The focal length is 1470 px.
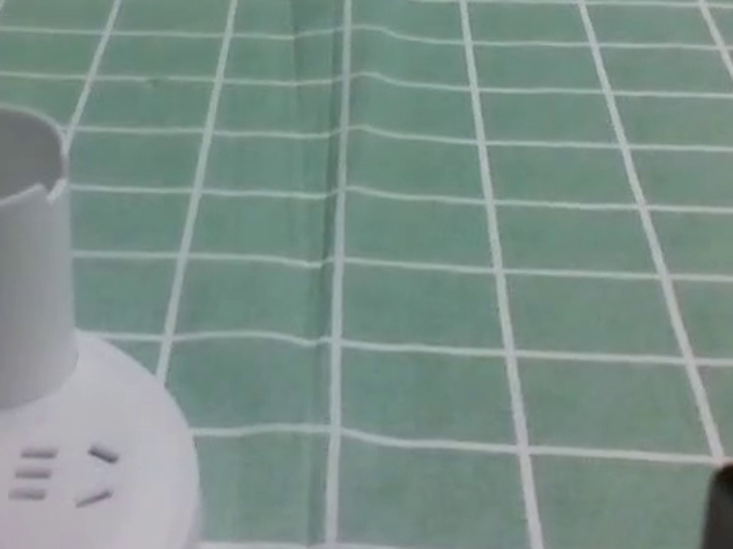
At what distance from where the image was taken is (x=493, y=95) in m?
0.541

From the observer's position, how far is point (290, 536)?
357 millimetres

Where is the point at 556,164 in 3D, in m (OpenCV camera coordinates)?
(0.064, -0.037, 0.503)

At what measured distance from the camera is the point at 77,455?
329mm

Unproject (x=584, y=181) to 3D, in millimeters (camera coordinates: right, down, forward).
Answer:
(72, -31, 494)

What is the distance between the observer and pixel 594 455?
1.264ft

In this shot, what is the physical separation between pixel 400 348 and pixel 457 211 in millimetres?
74

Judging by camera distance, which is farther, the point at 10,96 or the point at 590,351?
the point at 10,96

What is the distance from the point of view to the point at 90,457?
12.98 inches

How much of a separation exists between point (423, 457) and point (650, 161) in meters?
0.172

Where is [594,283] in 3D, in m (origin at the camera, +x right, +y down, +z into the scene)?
(0.068, 0.002, 0.448)

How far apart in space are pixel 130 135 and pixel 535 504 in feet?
0.688

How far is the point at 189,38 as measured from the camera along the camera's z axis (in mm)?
567

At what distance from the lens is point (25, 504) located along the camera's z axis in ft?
1.039

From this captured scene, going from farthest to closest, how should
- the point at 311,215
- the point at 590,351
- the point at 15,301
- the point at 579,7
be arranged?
the point at 579,7 → the point at 311,215 → the point at 590,351 → the point at 15,301

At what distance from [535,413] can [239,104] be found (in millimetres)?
185

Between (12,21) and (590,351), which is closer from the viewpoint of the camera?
(590,351)

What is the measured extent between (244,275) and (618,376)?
0.372 feet

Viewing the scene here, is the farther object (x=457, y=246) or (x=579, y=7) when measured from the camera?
(x=579, y=7)

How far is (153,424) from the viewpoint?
1.118ft

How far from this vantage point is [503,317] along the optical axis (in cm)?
43.3

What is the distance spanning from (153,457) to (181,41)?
0.267 meters

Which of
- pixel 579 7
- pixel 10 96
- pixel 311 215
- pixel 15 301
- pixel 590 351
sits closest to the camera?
pixel 15 301
